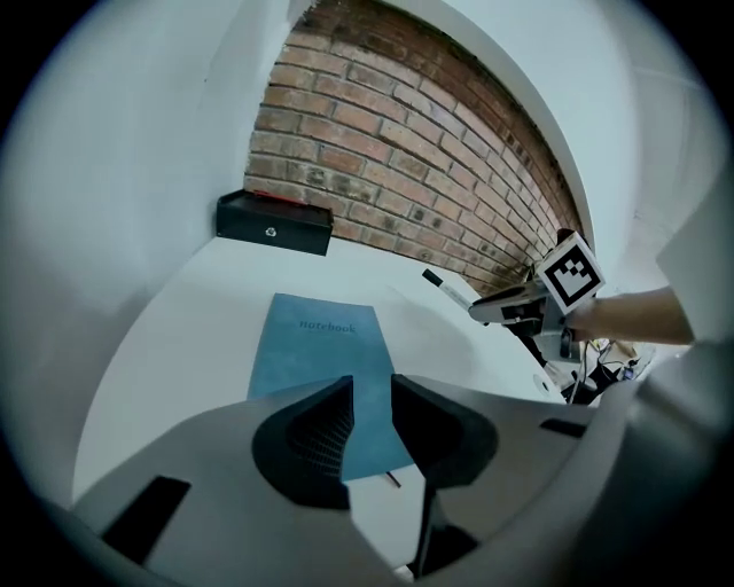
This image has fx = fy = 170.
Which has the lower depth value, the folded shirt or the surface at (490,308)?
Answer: Can't see any folded shirt
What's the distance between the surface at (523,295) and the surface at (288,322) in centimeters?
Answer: 30.8 centimetres
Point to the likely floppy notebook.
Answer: (312,357)
